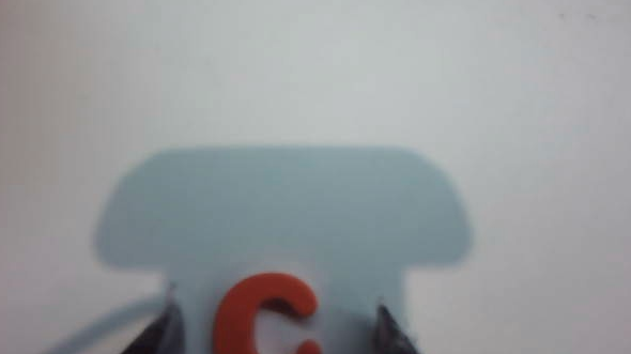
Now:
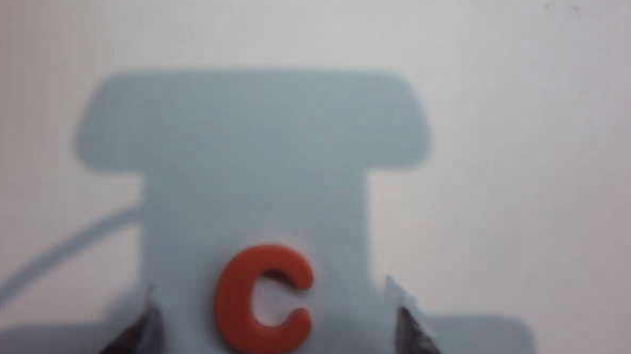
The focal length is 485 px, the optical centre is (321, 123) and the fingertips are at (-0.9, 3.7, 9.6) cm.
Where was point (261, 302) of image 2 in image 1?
[264, 338]
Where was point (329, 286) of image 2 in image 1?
[334, 307]
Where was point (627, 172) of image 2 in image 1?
out of view
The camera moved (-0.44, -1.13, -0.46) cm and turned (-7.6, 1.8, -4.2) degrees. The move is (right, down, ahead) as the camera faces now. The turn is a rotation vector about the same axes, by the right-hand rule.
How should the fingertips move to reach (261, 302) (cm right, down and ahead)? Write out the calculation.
Match in image 1: (264, 338)
Lens distortion: small
Corrected for the turn = (264, 338) rotated by (7.6, -1.8, 4.2) degrees = (239, 261)
Shift in y = 261 - 302 = -41 px
Pixels from centre = 261 - 123 = 138 px
Depth = (focal length * move down - pixels from centre * move ahead) / shift = (485 * (-1.13) - 138 * (-0.46)) / (-41) = (-548.05 - (-63.48)) / (-41) = -484.57 / (-41) = 11.8 cm
Right of the camera = (x - centre x) * depth / focal length = (261 - 321) * 11.8 / 485 = -1.5 cm
Down from the camera = (y - centre y) * depth / focal length = (302 - 123) * 11.8 / 485 = 4.4 cm
Offset = (right, down, depth) - fingertips = (-1.5, 4.4, 11.8) - (-0.9, 3.7, 9.6) = (-0.6, 0.7, 2.2) cm
Between the fingers? no
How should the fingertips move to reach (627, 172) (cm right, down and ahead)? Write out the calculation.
Match in image 1: out of view, so can't triangulate
Depth by eye ≈ 12.6 cm
Right of the camera = (x - centre x) * depth / focal length = (627 - 321) * 12.6 / 485 = 7.9 cm
Down from the camera = (y - centre y) * depth / focal length = (172 - 123) * 12.6 / 485 = 1.3 cm
Offset = (right, down, depth) - fingertips = (7.9, 1.3, 12.6) - (-0.9, 3.7, 9.6) = (8.8, -2.4, 3.0) cm
Between the fingers? no
